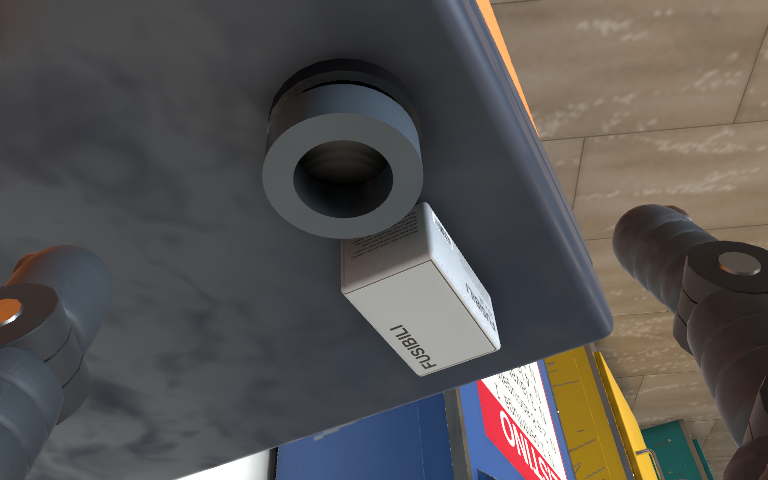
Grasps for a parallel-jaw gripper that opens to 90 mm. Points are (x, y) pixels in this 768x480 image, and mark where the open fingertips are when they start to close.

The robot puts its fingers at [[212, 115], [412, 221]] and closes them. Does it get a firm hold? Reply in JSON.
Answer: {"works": false, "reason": "blocked"}

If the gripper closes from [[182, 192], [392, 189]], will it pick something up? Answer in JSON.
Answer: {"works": false, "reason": "finger_hits_object"}

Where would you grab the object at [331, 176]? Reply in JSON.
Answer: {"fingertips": [[231, 139], [454, 141]]}

